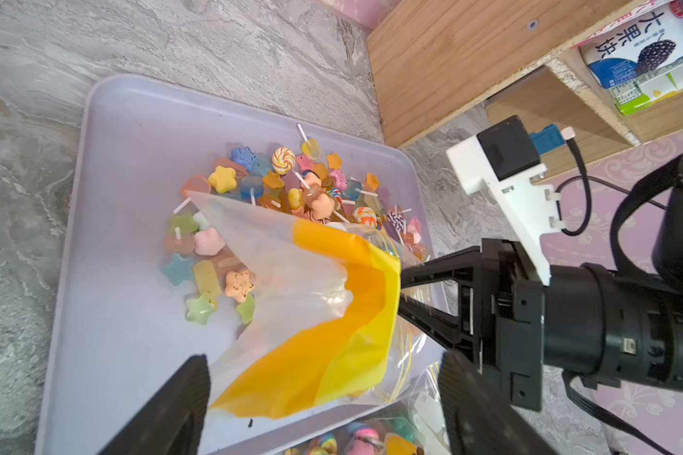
With 0.15m more along my pointing direction, would I still be short of the lilac tray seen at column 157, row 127? Reply YES or NO.
Answer:
YES.
How far across, left or right, is the lilac tray from the jaws, in metres? Tell me briefly.
Answer:
From here, 0.139m to the left.
